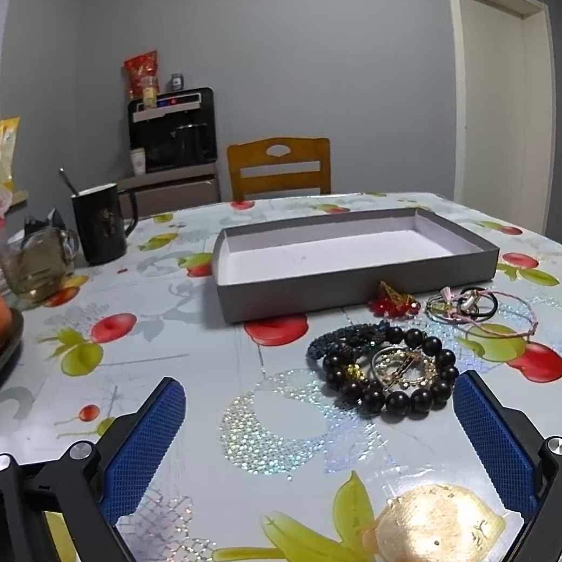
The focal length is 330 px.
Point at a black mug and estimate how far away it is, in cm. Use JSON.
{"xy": [102, 232], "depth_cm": 42.6}
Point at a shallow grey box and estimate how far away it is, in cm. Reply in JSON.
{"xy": [306, 249], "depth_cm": 43.9}
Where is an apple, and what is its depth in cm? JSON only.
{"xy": [282, 329], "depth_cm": 27.5}
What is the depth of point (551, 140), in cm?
176.3
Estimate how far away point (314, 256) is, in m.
0.411
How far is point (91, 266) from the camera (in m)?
0.438
